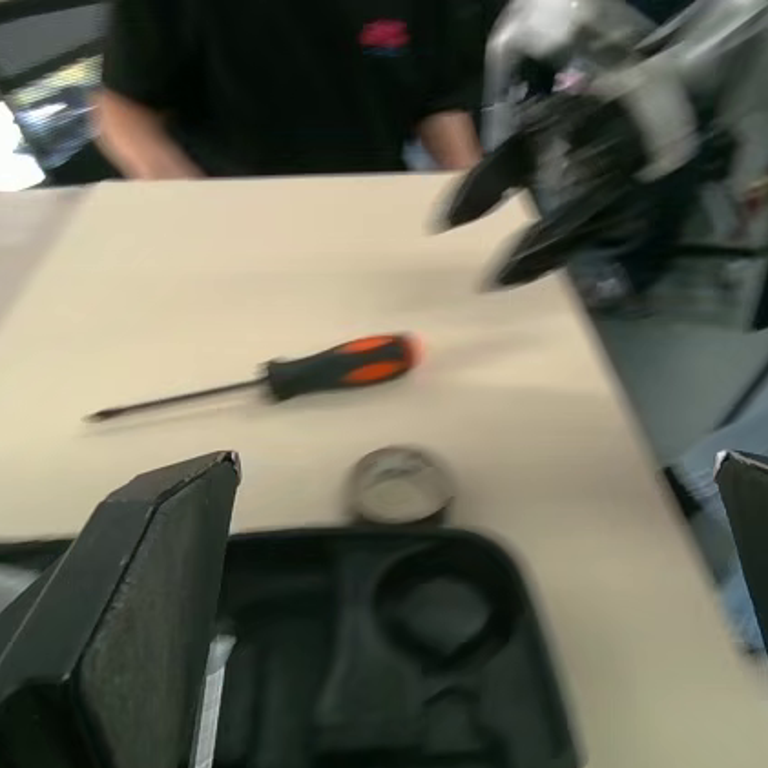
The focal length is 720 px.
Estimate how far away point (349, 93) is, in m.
0.879
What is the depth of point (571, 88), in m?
0.340
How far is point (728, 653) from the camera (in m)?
0.284
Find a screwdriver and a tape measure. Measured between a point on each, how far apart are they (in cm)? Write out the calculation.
Screwdriver: pixel (374, 360), depth ≈ 41.1 cm
Tape measure: pixel (398, 487), depth ≈ 34.0 cm
Gap across the image ≈ 7.0 cm
Depth gap = 41.1 - 34.0 = 7.1 cm
Straight-line distance = √(gap across the image² + depth gap²) = √(7.0² + 7.1²) = 10.0 cm
